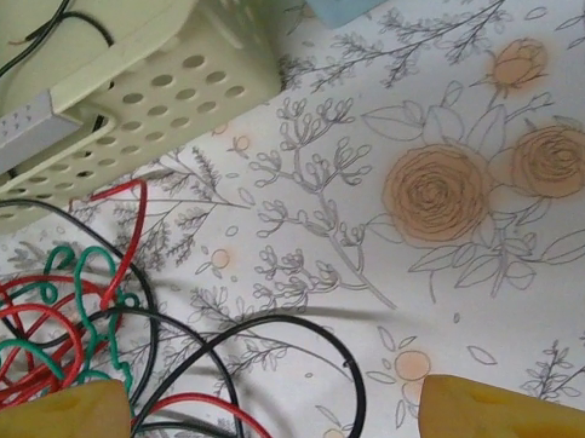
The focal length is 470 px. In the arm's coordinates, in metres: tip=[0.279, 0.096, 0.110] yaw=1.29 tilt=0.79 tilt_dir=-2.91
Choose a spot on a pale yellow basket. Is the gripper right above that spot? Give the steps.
Pale yellow basket: pixel (188, 64)
Spot straight below the gripper: (386, 365)
Error right in the picture ≈ -0.047 m
Error up in the picture ≈ 0.105 m
Picture right, in the arm's axes = (cos(yaw), sin(yaw)) = (cos(1.29), sin(1.29)) = (0.277, 0.961)
Picture up, in the arm's axes = (-sin(yaw), cos(yaw)) = (-0.961, 0.277)
Move = error right × picture right + error up × picture up = -0.047 × (0.277, 0.961) + 0.105 × (-0.961, 0.277) = (-0.114, -0.016) m
Goal = tip + move = (0.279, 0.096) + (-0.114, -0.016) = (0.165, 0.080) m
Length of the move = √((-0.114)² + (-0.016)²) = 0.115 m
Lined up (within 0.02 m)? 0.115 ≥ 0.02, so no
